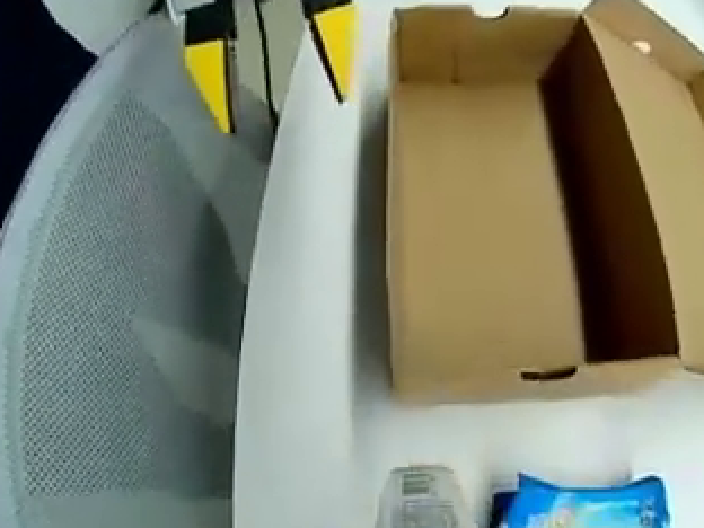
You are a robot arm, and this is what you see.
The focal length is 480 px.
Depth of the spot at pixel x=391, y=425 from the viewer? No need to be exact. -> approx. 12 in
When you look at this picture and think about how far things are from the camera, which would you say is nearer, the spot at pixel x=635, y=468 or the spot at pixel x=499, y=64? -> the spot at pixel x=635, y=468
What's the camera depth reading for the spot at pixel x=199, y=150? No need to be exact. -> approx. 15 in
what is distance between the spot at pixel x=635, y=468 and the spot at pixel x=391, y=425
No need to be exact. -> approx. 7 in
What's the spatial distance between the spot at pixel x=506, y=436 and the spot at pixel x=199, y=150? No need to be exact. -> approx. 13 in
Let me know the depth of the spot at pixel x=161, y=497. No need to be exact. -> approx. 11 in
